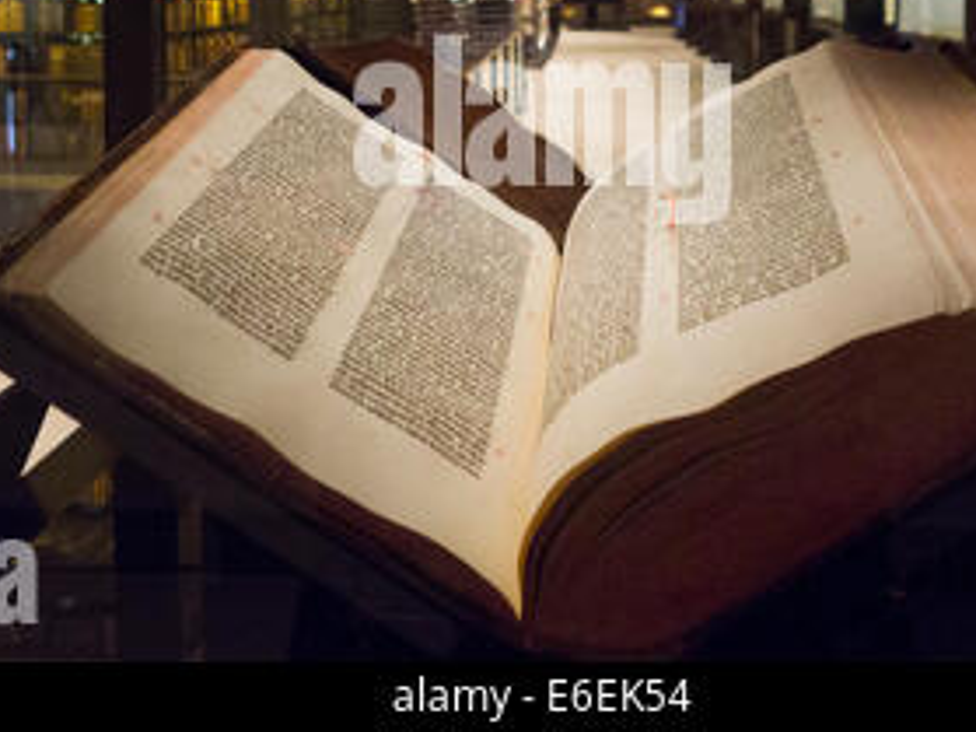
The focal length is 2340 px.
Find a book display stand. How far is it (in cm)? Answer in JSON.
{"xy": [362, 597], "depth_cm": 102.7}
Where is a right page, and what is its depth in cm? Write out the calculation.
Pixel: (736, 264)
Edges: (533, 474), (886, 148)
Span in pixels = sqrt((886 - 533)**2 + (474 - 148)**2) = 481 px
Actual span ~ 22.9 cm
Distance from the camera = focal length * actual span / span in pixels = 2340 * 22.9 / 481 = 111.4 cm
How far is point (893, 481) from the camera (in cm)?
102.5
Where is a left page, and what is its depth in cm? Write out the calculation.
Pixel: (323, 306)
Edges: (127, 166), (526, 453)
Span in pixels = sqrt((526 - 127)**2 + (453 - 166)**2) = 491 px
Actual span ~ 23.9 cm
Distance from the camera = focal length * actual span / span in pixels = 2340 * 23.9 / 491 = 113.9 cm
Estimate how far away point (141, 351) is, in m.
1.03
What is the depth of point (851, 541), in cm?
102.7
